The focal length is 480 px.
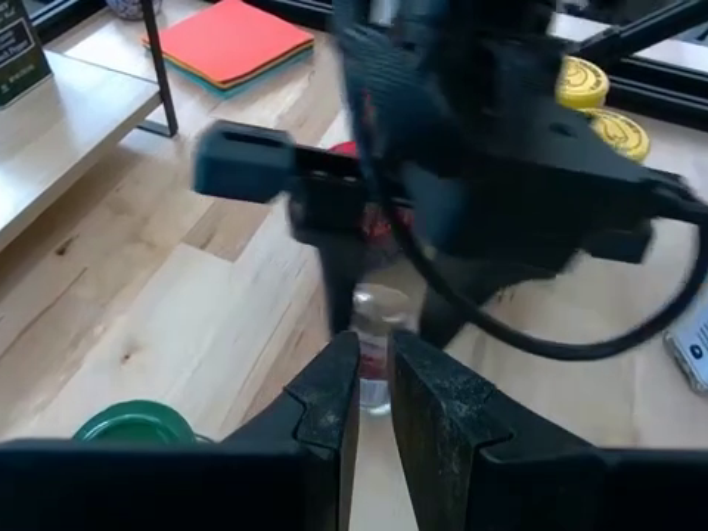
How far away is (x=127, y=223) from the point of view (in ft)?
1.118

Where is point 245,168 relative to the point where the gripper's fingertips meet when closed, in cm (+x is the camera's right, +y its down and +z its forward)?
(-3.9, -5.2, 4.6)

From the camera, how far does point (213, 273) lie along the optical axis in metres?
0.322

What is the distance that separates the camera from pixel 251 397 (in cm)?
27.2

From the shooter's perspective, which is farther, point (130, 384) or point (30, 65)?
point (30, 65)

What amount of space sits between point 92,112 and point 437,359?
35.7 cm

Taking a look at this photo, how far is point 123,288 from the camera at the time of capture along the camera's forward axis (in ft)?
1.007

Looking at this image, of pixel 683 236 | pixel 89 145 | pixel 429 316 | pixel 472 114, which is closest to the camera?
pixel 472 114

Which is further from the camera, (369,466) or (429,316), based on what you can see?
(369,466)

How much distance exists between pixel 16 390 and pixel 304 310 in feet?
0.570

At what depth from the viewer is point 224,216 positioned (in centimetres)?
35.5

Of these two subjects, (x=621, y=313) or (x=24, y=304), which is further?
(x=621, y=313)

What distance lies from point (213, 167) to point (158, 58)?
0.261m

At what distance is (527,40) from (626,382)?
23.4 cm

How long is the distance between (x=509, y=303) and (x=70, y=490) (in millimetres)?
324

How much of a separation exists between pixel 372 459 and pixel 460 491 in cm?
20.8

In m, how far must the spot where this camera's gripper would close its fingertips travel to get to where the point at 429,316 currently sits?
0.117

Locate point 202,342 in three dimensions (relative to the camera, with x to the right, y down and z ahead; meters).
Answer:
(-0.094, 0.048, 0.290)

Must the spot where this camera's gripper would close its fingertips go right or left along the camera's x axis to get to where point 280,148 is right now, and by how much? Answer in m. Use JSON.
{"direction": "left", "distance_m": 0.028}

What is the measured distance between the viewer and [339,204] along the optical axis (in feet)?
0.572

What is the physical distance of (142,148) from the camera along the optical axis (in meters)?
0.392

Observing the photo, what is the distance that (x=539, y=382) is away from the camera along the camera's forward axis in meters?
0.297

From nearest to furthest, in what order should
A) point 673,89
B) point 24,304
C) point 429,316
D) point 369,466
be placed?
point 429,316 → point 369,466 → point 24,304 → point 673,89

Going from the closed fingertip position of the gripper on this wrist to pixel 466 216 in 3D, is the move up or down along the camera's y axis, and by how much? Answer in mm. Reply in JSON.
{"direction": "up", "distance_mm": 33}

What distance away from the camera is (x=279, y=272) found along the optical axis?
32.9 centimetres

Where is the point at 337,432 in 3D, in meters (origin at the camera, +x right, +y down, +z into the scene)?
(-0.002, 0.022, 0.062)

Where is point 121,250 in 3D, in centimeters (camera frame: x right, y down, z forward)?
(-16.4, -1.1, 32.6)
